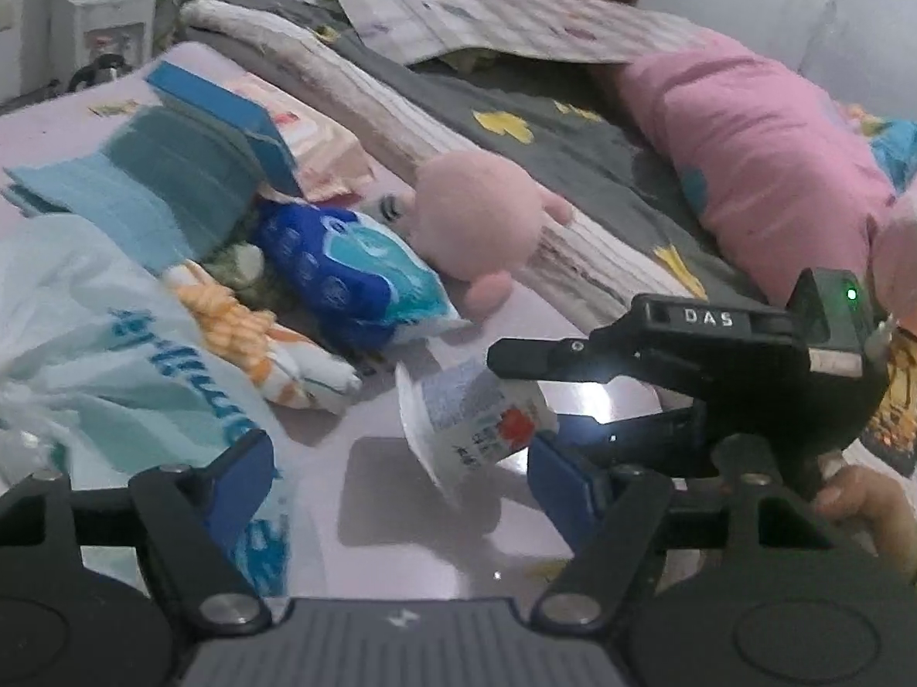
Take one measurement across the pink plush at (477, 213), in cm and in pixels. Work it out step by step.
Real size ≈ 9.6 cm
Edges: (432, 158), (522, 267)
Apparent size = sqrt((522 - 432)^2 + (267 - 158)^2) = 141 px
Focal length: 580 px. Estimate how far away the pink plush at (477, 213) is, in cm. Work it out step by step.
Depth = focal length * real size / apparent size = 580 * 9.6 / 141 = 39.5 cm
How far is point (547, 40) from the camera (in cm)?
72.9
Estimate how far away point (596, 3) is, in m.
0.985
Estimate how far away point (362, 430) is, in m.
0.308
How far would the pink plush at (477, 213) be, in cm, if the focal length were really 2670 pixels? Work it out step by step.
Depth = focal length * real size / apparent size = 2670 * 9.6 / 141 = 181.8 cm
